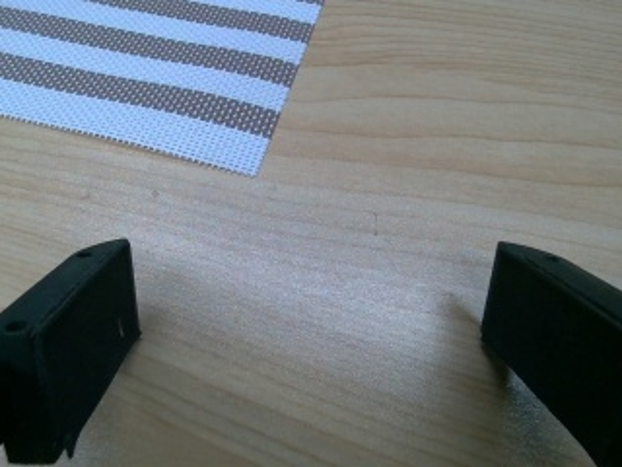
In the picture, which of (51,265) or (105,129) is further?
(105,129)

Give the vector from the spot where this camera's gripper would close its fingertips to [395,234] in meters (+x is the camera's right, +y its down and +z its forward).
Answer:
(0.024, -0.008, 0.004)

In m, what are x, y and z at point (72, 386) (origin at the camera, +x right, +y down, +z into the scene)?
(-0.037, 0.024, 0.062)

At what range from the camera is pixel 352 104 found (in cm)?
13.9

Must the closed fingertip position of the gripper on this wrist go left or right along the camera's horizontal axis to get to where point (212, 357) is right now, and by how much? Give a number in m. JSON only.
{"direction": "left", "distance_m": 0.021}

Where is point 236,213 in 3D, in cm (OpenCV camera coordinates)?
(-2.1, -0.6, 11.5)

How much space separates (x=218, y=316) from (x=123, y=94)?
0.267 ft

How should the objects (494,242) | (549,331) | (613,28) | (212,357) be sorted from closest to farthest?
1. (549,331)
2. (212,357)
3. (494,242)
4. (613,28)

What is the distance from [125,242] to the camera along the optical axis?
0.268 ft

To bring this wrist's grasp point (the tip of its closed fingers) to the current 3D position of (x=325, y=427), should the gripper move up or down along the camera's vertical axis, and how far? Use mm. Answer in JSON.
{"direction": "down", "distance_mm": 33}

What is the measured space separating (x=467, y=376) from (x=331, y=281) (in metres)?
0.038

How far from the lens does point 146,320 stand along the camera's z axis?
99mm

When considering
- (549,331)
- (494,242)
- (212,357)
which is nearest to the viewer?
(549,331)

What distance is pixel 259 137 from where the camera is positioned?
12.8cm

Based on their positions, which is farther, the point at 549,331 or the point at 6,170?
the point at 6,170

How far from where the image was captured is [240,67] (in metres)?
0.141

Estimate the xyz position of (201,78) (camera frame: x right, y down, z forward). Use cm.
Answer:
(-3.7, -5.1, 13.7)

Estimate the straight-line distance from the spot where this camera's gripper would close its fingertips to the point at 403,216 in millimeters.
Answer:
31

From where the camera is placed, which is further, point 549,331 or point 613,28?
point 613,28

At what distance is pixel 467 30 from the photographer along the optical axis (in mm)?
161

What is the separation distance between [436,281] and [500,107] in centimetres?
6.9

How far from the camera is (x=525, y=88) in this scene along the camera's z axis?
0.149 meters

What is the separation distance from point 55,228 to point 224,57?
0.260ft

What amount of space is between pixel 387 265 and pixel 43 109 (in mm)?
116

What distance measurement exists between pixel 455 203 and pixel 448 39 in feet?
0.234

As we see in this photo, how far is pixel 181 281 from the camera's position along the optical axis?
104 millimetres

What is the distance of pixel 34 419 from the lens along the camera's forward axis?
5.6 cm
